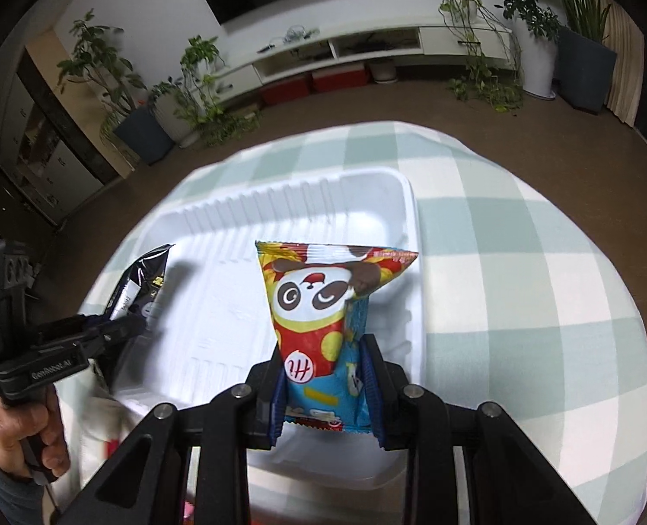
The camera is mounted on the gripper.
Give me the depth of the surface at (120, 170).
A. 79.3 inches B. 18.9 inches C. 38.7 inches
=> A.
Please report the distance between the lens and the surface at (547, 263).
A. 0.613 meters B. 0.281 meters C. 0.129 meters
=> C.
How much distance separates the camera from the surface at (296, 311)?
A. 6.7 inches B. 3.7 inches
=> B.
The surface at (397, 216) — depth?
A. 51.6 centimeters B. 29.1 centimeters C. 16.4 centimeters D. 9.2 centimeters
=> C.
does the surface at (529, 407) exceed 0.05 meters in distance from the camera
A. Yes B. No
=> A.
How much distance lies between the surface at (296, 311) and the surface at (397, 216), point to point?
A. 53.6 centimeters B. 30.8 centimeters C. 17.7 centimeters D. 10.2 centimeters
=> D.
